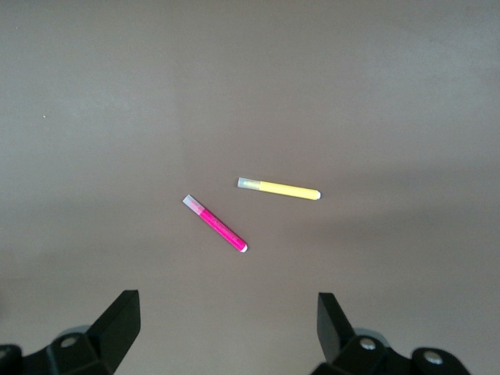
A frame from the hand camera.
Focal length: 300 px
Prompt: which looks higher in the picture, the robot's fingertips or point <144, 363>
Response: The robot's fingertips.

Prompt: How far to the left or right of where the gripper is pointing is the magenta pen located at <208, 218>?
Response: Left by 57 millimetres.

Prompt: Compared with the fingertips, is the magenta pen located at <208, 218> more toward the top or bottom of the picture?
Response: Top.

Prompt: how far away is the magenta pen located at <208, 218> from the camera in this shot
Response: 498 millimetres.

